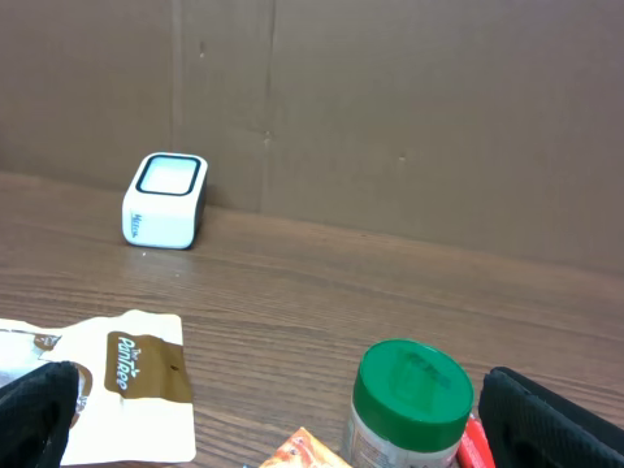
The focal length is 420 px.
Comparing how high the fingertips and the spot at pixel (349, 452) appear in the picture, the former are higher.
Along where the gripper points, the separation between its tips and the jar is 0.114 metres.
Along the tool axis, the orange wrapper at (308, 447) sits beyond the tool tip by 0.111 metres.
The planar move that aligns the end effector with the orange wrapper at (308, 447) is 0.017 metres to the right and 0.160 metres down.
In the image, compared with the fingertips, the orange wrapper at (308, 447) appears lower.
